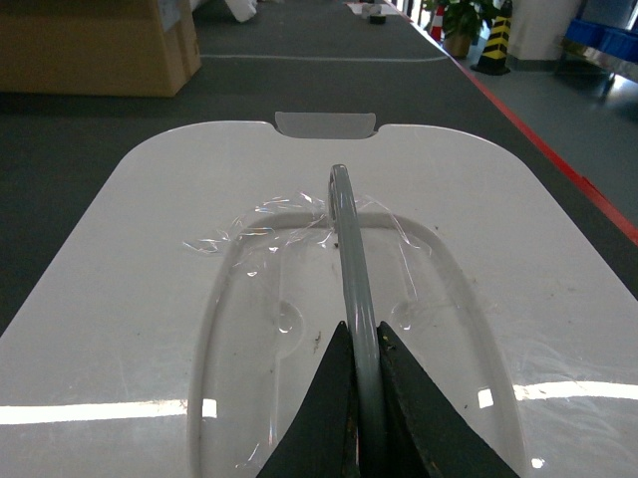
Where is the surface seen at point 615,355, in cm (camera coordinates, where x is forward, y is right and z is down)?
(13.4, 9.9, 3.7)

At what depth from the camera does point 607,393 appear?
0.12 m

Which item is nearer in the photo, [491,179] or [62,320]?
[62,320]

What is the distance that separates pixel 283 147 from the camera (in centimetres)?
22.6

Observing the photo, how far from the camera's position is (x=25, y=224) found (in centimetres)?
51.5

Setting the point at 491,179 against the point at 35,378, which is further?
the point at 491,179

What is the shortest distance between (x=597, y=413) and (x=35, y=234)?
586 mm

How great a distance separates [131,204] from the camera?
187 mm

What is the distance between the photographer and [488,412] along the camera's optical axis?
0.388 ft

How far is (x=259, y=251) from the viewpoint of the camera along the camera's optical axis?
168 mm

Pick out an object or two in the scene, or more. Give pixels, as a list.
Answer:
- brown cardboard carton [89, 46]

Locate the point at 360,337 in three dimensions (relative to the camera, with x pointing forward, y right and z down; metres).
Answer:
(0.088, 0.008, 0.020)

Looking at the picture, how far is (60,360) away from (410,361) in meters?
0.11

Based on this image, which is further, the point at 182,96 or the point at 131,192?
the point at 182,96

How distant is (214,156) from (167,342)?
11.9 cm

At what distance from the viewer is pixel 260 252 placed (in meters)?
0.17

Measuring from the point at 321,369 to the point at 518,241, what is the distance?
134mm

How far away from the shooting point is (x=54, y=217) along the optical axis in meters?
0.53
